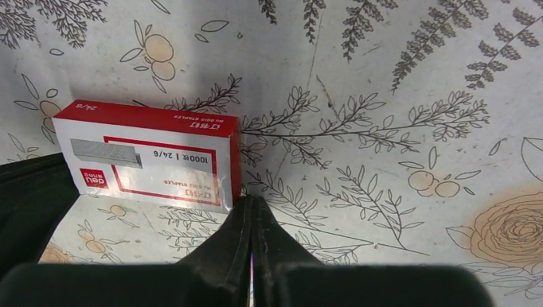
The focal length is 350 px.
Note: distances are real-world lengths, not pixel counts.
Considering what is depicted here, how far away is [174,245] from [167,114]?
0.084m

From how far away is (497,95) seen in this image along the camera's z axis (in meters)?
0.108

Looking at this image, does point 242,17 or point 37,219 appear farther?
point 37,219

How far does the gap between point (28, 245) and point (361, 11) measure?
14.8 centimetres

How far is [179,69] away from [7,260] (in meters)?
0.098

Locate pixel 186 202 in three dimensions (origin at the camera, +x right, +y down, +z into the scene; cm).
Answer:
(-3.4, 1.9, 13.5)

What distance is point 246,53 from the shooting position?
0.367 feet

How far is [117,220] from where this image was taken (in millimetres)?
175

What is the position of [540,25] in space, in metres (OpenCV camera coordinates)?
(0.071, -0.034, 0.095)

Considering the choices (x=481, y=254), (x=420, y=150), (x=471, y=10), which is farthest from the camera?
(x=481, y=254)

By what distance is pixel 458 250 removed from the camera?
14.9cm

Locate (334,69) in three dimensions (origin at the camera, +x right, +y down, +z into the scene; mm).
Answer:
(20, -27, 111)

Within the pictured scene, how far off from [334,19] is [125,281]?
0.093 meters

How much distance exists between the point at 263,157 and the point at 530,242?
0.112m

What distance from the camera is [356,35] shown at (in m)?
0.103

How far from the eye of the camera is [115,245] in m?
0.189

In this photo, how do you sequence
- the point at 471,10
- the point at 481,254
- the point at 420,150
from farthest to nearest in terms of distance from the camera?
the point at 481,254
the point at 420,150
the point at 471,10

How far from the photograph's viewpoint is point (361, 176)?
0.134 m

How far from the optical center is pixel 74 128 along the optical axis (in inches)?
4.80

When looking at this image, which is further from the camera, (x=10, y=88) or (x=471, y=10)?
(x=10, y=88)

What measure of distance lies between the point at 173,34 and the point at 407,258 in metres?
0.135

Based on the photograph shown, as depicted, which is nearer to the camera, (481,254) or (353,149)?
(353,149)

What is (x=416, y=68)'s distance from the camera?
0.106 meters
